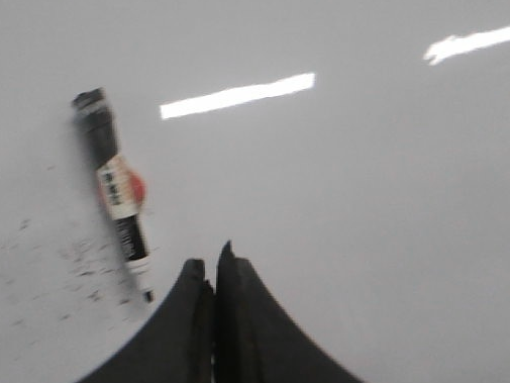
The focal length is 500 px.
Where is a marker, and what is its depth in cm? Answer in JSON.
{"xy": [96, 118], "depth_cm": 29.5}
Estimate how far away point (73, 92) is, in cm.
31.8
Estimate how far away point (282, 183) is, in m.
0.345
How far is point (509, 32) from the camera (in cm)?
35.4
